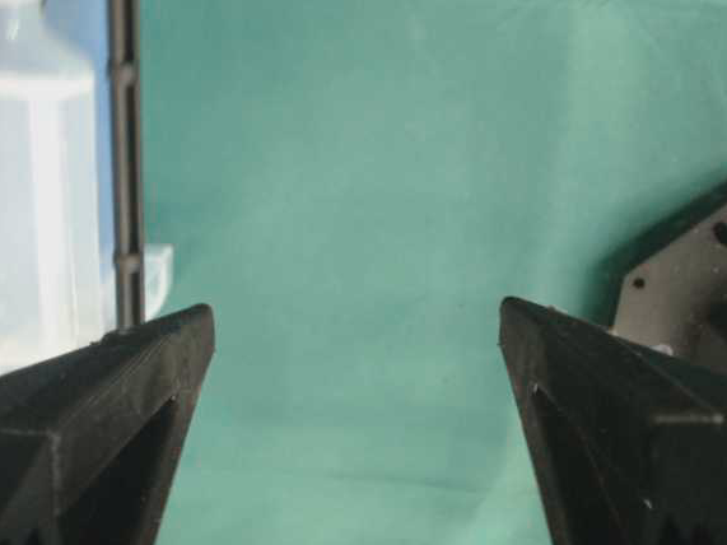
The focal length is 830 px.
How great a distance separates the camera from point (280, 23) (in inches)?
13.67

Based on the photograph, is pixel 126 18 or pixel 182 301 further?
pixel 182 301

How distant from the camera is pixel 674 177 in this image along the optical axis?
1.202 feet

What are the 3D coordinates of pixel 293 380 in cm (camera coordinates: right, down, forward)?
(-3.4, 5.3, 40.3)

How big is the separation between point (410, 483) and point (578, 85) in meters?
0.210

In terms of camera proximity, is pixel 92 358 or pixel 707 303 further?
pixel 707 303

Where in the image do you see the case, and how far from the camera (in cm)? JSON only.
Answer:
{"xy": [33, 195], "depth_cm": 20.4}

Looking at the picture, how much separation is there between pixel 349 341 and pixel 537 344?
10.40 inches

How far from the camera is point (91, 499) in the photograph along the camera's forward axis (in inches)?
4.73

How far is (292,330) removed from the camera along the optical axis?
39.4 cm

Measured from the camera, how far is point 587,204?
0.371 metres

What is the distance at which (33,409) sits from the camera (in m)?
0.098

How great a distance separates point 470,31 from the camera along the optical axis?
1.140ft

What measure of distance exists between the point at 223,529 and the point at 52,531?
0.355 meters

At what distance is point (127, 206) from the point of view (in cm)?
27.1

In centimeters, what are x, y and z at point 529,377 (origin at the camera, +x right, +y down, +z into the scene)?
(2.8, 1.8, 14.1)

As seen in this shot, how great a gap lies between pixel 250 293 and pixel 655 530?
30.3 cm

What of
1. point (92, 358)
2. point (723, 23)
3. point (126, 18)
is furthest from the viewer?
point (723, 23)
